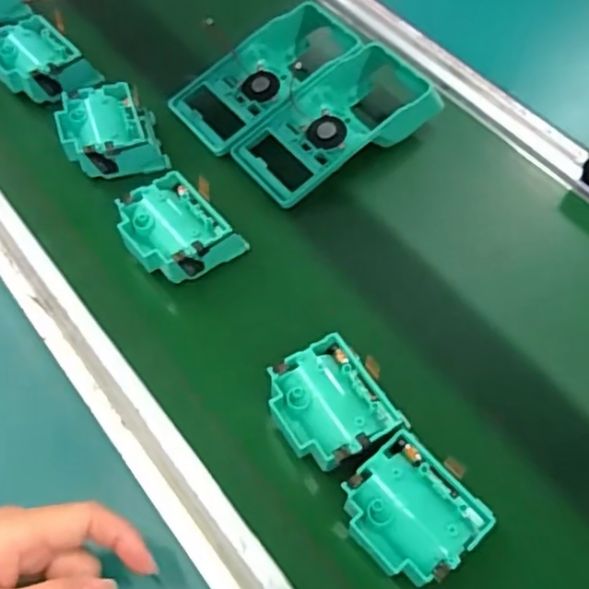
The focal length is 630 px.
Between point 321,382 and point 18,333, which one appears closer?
point 321,382

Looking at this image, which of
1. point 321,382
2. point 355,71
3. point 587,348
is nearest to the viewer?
point 321,382

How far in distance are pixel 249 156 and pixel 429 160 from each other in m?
0.168

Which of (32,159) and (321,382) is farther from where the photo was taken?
(32,159)

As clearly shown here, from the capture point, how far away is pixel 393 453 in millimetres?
379

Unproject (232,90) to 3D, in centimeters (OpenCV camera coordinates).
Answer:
(-5.7, -18.7, 57.9)

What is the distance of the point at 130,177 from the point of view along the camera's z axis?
529 mm

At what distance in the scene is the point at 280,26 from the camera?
0.603 metres

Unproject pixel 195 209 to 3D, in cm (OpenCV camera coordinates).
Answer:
(-7.4, -6.4, 47.6)

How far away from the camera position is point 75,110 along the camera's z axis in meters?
0.526

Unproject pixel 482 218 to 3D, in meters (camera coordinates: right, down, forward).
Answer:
(0.170, -0.068, 0.568)

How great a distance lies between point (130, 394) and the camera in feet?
1.389

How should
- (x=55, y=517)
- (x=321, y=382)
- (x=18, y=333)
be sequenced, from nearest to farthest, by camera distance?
1. (x=55, y=517)
2. (x=321, y=382)
3. (x=18, y=333)

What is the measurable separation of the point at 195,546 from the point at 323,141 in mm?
342

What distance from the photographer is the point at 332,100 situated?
57.6 centimetres

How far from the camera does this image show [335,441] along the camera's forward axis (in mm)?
376

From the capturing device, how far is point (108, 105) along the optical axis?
1.753 feet

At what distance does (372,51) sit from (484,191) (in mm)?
164

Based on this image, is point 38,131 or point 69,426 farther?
point 38,131

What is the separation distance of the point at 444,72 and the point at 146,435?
475 millimetres

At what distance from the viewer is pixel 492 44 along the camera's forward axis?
114.0 centimetres

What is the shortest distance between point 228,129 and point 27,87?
17.7cm

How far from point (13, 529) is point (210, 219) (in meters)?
0.251
